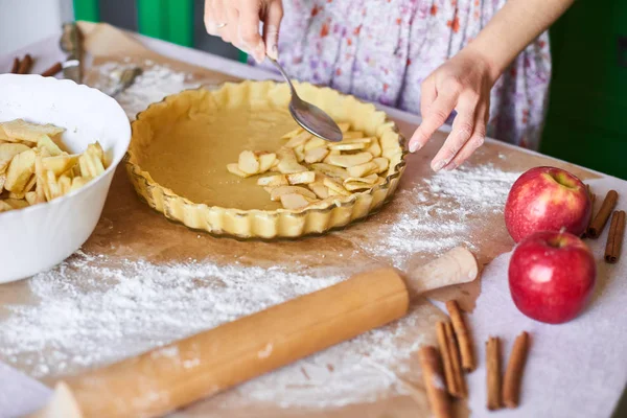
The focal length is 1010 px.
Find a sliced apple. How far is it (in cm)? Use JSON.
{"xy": [348, 159], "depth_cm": 101.9}
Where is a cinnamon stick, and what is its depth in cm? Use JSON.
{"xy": [456, 363], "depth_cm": 80.4}
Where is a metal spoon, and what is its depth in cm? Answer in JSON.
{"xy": [310, 114], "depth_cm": 106.9}
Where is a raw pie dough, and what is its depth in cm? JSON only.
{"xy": [254, 148], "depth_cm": 104.9}
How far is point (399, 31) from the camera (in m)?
1.189
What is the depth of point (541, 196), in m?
0.907
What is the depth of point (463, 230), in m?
0.964
